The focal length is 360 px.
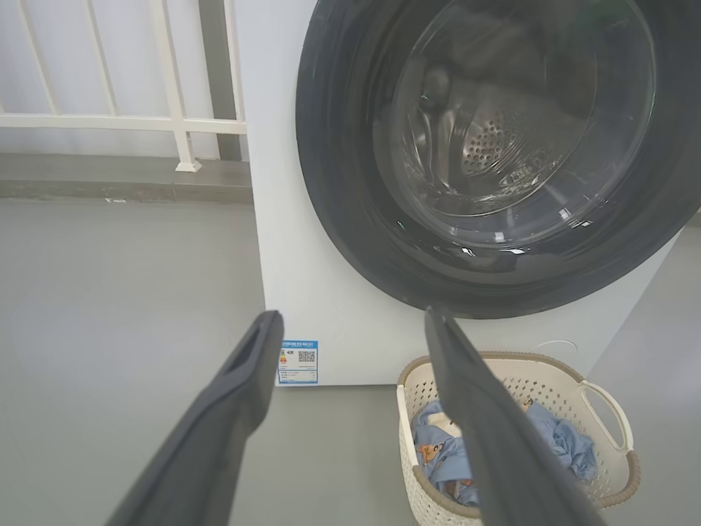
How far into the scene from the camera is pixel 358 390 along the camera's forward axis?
62.5cm

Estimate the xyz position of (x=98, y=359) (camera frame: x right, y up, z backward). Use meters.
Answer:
(-0.452, -0.173, -0.653)

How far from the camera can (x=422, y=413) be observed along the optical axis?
54.0 centimetres

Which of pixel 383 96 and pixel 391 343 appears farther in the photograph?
pixel 391 343

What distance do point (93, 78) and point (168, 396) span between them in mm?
983

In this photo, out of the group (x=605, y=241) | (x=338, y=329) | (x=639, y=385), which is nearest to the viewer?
(x=605, y=241)

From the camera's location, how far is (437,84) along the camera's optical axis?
375 mm

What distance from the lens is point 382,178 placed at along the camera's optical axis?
396mm

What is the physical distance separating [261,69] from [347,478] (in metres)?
0.520

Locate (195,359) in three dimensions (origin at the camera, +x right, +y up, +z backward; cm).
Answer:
(-28.2, -17.6, -66.5)

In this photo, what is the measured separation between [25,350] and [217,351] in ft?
1.144

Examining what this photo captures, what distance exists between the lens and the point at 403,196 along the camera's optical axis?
1.372ft

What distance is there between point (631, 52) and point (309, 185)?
13.78 inches

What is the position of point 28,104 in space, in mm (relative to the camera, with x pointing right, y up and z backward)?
(-979, 481, -1066)

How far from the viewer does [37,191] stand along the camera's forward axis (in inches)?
44.08

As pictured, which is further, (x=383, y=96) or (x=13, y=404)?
(x=13, y=404)

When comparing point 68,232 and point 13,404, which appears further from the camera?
point 68,232

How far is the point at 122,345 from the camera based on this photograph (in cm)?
68.4

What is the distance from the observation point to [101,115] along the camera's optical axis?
3.604 feet

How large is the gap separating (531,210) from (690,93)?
0.648ft

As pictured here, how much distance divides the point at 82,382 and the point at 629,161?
864mm

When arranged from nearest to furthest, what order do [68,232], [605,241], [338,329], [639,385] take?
[605,241], [338,329], [639,385], [68,232]

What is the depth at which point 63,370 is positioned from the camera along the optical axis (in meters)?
0.629
